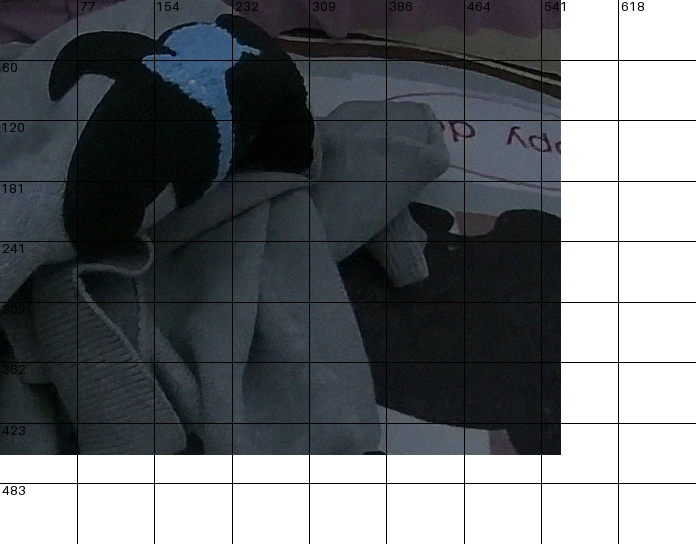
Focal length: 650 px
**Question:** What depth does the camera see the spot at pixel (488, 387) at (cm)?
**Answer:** 38.7 cm.

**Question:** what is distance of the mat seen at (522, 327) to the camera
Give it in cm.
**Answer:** 41.6 cm.

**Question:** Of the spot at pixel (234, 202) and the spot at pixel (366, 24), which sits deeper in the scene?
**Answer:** The spot at pixel (366, 24).

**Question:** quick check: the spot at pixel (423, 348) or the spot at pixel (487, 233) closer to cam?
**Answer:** The spot at pixel (423, 348).

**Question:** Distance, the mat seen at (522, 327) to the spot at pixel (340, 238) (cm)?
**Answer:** 14.6 cm.

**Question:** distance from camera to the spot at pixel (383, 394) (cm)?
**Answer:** 37.1 cm.

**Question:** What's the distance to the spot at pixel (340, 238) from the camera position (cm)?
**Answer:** 38.0 cm.

